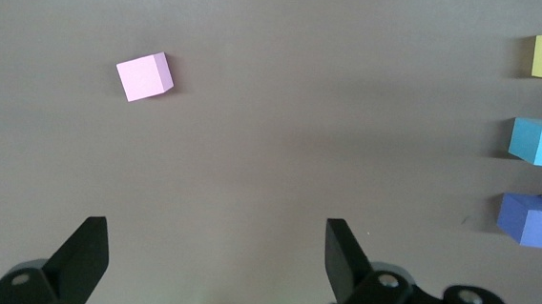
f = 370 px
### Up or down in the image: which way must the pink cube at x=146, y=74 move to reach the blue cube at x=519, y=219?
Down

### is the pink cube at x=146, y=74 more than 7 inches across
No

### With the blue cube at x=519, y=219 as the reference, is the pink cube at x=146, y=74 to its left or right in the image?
Left

